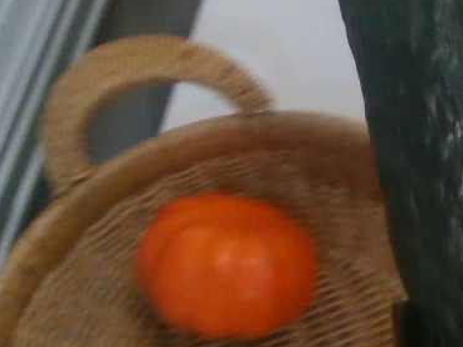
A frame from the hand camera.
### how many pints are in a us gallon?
8 pints

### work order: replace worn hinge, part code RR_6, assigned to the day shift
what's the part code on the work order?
the part code is RR_6.

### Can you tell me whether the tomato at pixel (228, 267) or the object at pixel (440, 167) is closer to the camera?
object at pixel (440, 167)

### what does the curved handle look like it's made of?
wicker or something similar

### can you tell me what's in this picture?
it's a blurry close-up of a red-orange tomato sitting in a brown woven basket, with a long dark object along the right side.

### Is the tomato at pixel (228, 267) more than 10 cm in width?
no

